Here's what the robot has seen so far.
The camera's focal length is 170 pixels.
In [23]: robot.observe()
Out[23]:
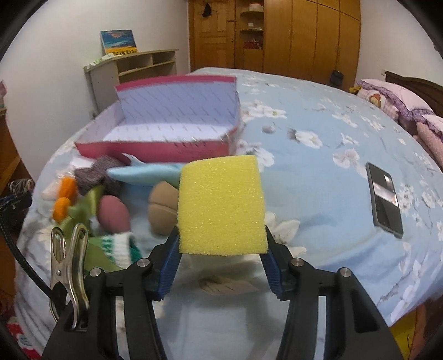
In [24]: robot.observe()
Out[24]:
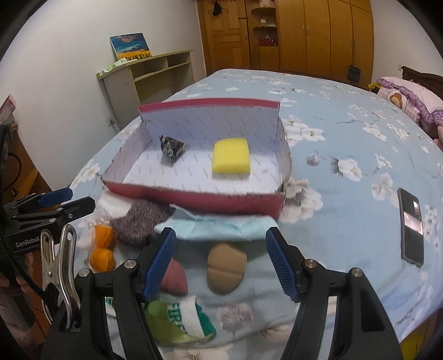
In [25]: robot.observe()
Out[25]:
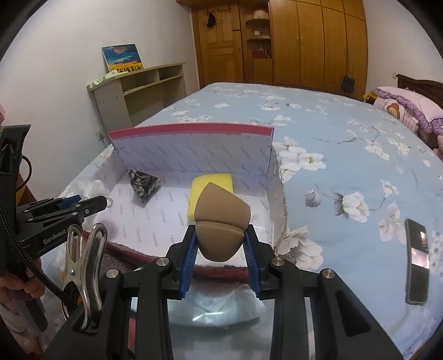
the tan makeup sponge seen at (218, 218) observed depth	10.8 centimetres
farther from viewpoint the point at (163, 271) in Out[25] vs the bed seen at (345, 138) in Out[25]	the bed seen at (345, 138) in Out[25]
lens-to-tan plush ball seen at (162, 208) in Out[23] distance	15.1 centimetres
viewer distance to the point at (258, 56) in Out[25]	219.5 centimetres
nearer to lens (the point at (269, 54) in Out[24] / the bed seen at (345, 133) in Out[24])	the bed seen at (345, 133) in Out[24]
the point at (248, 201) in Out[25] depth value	22.9 centimetres
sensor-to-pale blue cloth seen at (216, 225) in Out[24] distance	16.9 centimetres
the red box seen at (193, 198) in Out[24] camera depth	19.4 centimetres
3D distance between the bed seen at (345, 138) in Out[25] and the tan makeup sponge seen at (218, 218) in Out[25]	48.5 centimetres
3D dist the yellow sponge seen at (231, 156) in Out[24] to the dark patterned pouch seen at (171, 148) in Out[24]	10.6 centimetres
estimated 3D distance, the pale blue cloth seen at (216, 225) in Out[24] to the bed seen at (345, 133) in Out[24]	41.8 centimetres
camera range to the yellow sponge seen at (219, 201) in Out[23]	10.5 centimetres
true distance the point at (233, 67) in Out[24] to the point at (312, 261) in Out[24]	353.7 centimetres
